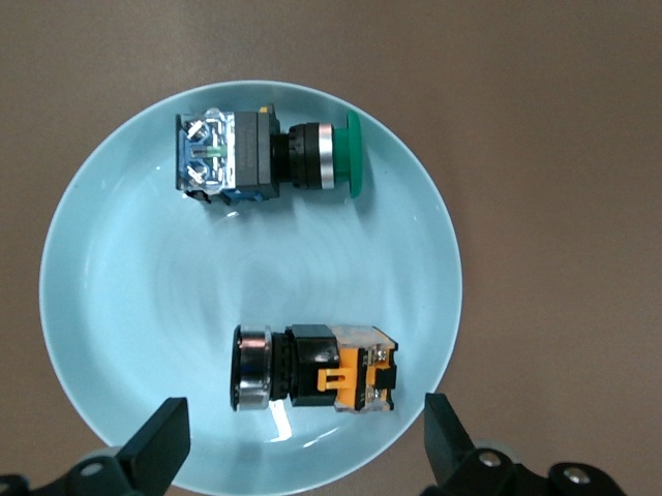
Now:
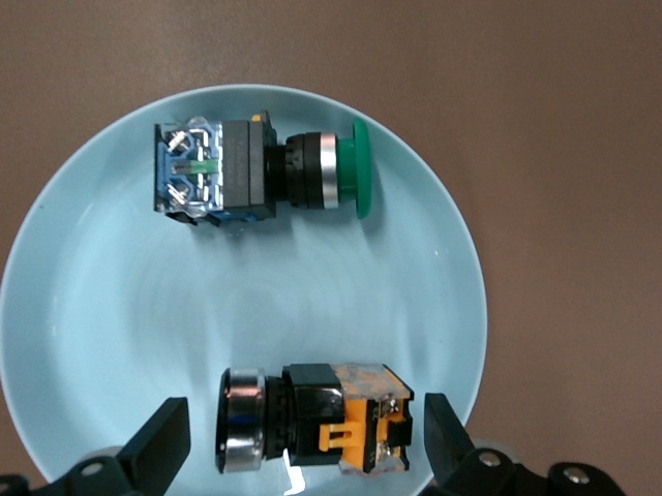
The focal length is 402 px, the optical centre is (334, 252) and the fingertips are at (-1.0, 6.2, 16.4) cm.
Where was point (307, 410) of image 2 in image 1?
[307, 357]
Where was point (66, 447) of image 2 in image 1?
[100, 397]
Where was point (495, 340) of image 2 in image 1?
[470, 307]
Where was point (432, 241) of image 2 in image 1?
[416, 219]
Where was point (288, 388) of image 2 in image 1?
[290, 341]
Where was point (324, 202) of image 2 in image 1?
[321, 183]
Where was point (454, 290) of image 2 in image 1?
[435, 263]
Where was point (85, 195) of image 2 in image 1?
[112, 178]
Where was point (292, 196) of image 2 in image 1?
[294, 177]
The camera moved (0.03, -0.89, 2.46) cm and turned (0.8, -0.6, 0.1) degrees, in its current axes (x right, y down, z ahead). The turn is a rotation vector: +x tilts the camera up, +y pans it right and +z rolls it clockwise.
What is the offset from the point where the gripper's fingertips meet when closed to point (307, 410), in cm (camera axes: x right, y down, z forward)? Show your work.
In image 1: (307, 357)
Lens distortion: small
Corrected for the turn = (307, 357) rotated by (-0.8, 0.6, -0.1) degrees = (311, 363)
Parallax in y = 363 - 410 = -47 px
Pixels from centre = 363 - 252 = 111 px
Depth = (focal length * move down - pixels from centre * move ahead) / parallax = (402 * (-0.89) - 111 * 2.46) / (-47) = (-357.78 - 273.06) / (-47) = -630.84 / (-47) = 13.4 cm
Right of the camera = (x - centre x) * depth / focal length = (307 - 334) * 13.4 / 402 = -0.9 cm
Down from the camera = (y - centre y) * depth / focal length = (410 - 252) * 13.4 / 402 = 5.3 cm
Offset = (right, down, depth) - fingertips = (-0.9, 5.3, 13.4) - (-1.0, 6.2, 16.4) = (0.1, -0.9, -3.0) cm
Between the fingers? maybe
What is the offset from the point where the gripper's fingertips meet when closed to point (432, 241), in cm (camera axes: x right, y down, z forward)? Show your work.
In image 1: (416, 219)
Lens distortion: small
Corrected for the turn = (416, 219) rotated by (-0.8, 0.6, -0.1) degrees = (420, 224)
Parallax in y = 224 - 241 = -17 px
Pixels from centre = 224 - 252 = -28 px
Depth = (focal length * move down - pixels from centre * move ahead) / parallax = (402 * (-0.89) - (-28) * 2.46) / (-17) = (-357.78 - (-68.88)) / (-17) = -288.9 / (-17) = 17.0 cm
Right of the camera = (x - centre x) * depth / focal length = (432 - 334) * 17.0 / 402 = 4.1 cm
Down from the camera = (y - centre y) * depth / focal length = (241 - 252) * 17.0 / 402 = -0.5 cm
Offset = (right, down, depth) - fingertips = (4.1, -0.5, 17.0) - (-1.0, 6.2, 16.4) = (5.1, -6.7, 0.6) cm
Between the fingers? no
